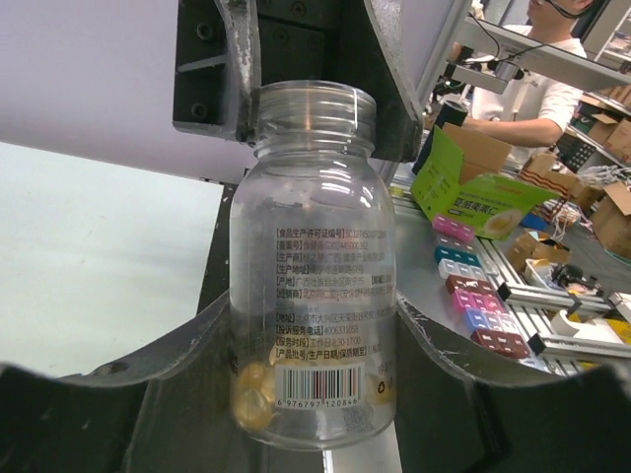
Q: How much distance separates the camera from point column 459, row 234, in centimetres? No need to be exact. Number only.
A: 82
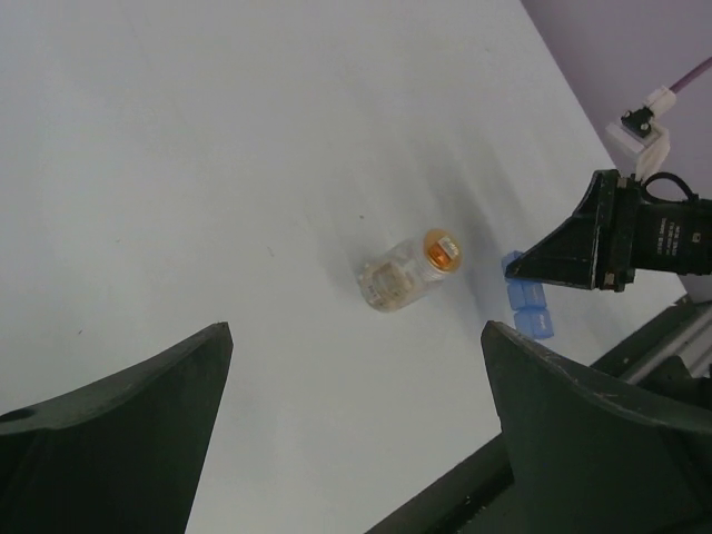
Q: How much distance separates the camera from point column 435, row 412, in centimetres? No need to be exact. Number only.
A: 40
